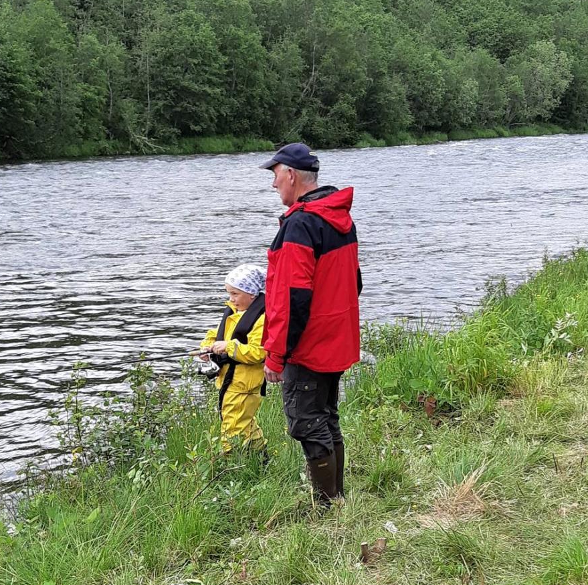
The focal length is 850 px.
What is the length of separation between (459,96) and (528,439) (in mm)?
75978

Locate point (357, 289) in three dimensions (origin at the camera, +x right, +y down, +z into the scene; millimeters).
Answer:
(354, -17, 4716)

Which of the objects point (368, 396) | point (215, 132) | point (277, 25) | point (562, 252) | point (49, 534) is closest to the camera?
point (49, 534)

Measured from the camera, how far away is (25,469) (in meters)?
6.55

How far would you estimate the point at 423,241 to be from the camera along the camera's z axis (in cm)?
1898

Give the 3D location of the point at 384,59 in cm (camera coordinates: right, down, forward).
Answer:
(851, -2191, 7959)

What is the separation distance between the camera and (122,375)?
942 cm

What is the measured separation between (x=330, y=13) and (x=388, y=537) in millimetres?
79637

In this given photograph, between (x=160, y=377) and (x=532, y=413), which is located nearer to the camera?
(x=532, y=413)

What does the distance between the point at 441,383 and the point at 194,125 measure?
54251 mm

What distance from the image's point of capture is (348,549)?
4.19m

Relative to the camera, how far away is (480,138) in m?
77.5

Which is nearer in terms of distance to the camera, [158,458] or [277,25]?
[158,458]

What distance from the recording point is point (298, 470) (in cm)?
520

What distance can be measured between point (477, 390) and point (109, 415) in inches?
128

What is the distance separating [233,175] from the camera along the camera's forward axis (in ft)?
120

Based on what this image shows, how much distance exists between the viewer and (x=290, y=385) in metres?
4.58

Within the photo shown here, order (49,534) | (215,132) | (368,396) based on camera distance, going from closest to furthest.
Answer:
(49,534), (368,396), (215,132)

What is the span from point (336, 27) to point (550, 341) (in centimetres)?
6999

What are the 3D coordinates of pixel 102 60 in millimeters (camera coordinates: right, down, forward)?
(-12528, -15179, 55460)

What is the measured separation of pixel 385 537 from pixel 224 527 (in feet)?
2.80

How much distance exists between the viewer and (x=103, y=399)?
27.8 feet
